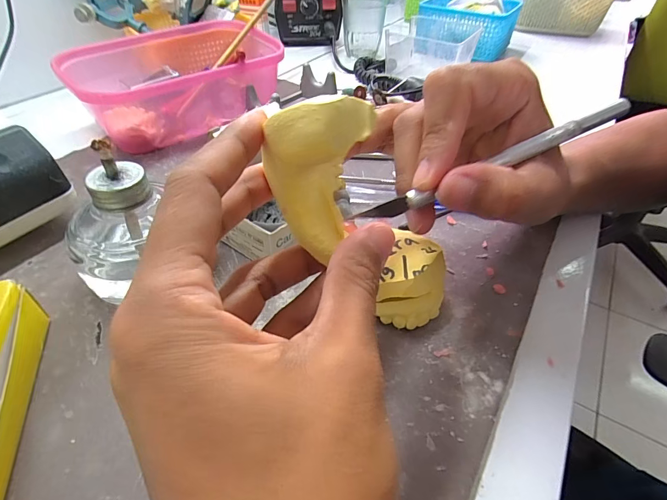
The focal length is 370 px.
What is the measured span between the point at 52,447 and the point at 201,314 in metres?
0.13

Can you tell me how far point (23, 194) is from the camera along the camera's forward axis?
0.23 m

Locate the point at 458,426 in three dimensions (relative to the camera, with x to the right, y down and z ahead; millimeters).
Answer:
(58, 82, 170)

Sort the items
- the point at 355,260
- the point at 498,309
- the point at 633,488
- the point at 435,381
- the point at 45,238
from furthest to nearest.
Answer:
1. the point at 633,488
2. the point at 45,238
3. the point at 498,309
4. the point at 435,381
5. the point at 355,260

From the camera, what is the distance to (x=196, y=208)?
103mm

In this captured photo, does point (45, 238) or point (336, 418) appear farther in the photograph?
point (45, 238)

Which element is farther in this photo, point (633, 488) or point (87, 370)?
point (633, 488)

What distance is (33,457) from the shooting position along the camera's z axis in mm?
157

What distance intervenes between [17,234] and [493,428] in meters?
0.30

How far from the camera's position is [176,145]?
0.35m

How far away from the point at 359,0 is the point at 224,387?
56.5 centimetres

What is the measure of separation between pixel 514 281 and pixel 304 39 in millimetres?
529

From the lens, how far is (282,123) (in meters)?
0.12

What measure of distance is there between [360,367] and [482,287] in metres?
0.16

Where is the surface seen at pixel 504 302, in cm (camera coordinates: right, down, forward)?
(10.4, 3.2, 22.3)

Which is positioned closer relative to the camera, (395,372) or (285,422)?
(285,422)

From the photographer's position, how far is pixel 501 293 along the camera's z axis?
22.8 centimetres

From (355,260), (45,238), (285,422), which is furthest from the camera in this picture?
(45,238)

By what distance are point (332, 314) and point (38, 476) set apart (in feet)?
0.49

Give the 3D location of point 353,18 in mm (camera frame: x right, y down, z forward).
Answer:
(27, -325, 514)

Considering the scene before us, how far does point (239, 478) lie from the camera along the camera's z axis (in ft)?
0.25

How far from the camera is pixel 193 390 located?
0.08 meters

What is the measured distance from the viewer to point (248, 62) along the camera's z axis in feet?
1.10
